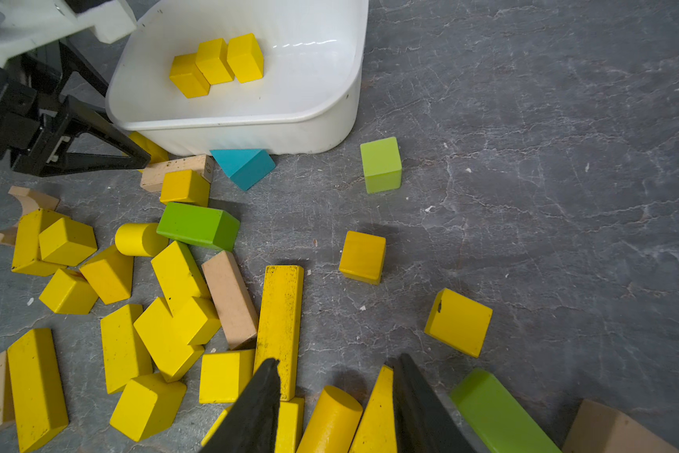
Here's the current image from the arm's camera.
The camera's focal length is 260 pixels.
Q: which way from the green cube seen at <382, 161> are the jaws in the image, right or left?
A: left
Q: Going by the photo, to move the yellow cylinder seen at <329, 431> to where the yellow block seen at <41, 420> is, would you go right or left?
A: left
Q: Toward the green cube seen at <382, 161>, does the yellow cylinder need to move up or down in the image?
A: up
